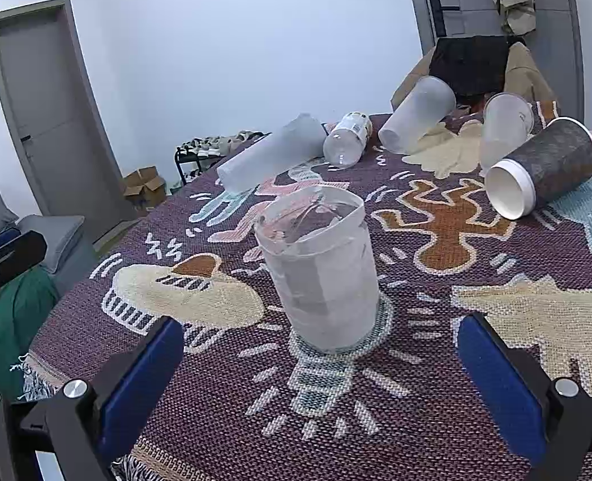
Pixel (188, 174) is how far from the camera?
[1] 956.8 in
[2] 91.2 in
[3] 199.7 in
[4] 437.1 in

2

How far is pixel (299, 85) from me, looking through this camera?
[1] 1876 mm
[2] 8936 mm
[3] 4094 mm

1

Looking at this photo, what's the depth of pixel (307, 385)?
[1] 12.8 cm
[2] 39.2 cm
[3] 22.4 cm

3

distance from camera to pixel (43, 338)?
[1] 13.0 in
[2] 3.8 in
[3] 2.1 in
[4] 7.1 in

1

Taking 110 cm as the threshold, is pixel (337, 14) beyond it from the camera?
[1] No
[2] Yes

2

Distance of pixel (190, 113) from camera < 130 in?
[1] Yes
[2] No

1

